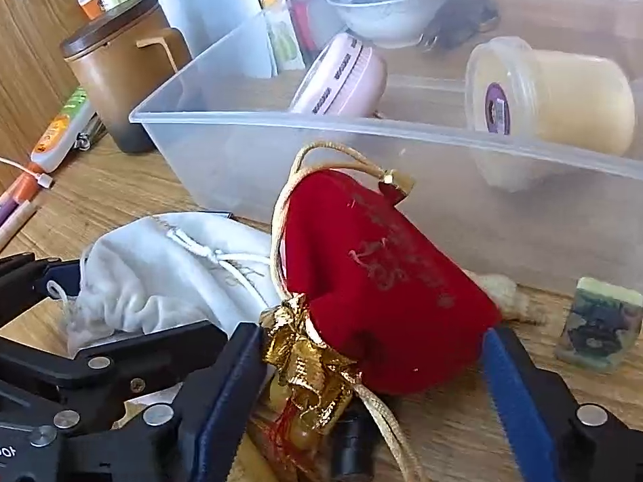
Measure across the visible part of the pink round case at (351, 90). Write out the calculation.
Actual span ≈ 3.6 cm
Opposite edges: (310, 66), (376, 105)
Apparent span = √((376 − 310)² + (105 − 66)²) = 77 px
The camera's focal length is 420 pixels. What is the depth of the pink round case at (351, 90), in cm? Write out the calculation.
Depth = focal length × actual span ÷ apparent span = 420 × 3.6 ÷ 77 = 19.6 cm
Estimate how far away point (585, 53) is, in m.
0.21
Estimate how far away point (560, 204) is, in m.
0.12
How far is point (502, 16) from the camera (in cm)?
22.0
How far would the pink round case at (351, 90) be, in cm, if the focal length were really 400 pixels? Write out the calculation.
Depth = focal length × actual span ÷ apparent span = 400 × 3.6 ÷ 77 = 18.7 cm
